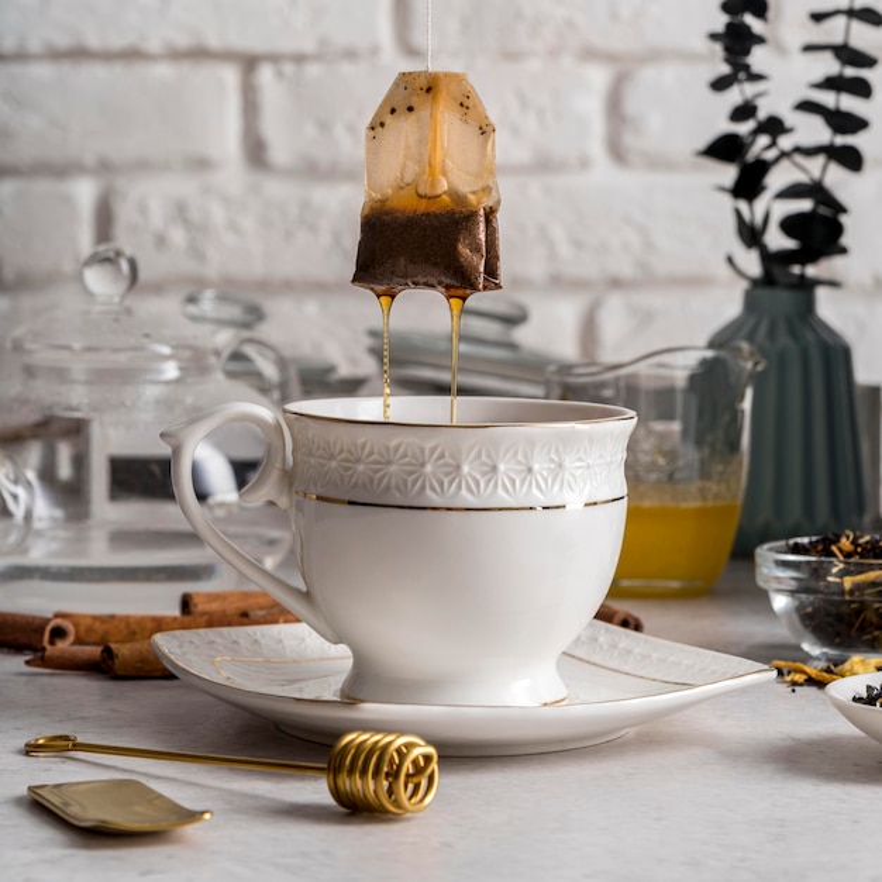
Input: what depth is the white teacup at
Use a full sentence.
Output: The camera sees the white teacup at a depth of 63.0 centimetres.
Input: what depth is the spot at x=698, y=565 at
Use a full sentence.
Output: The camera sees the spot at x=698, y=565 at a depth of 87.5 centimetres.
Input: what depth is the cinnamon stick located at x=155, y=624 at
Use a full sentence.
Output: The camera sees the cinnamon stick located at x=155, y=624 at a depth of 76.4 centimetres.
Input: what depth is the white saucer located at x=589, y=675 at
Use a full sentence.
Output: The camera sees the white saucer located at x=589, y=675 at a depth of 69.3 centimetres.
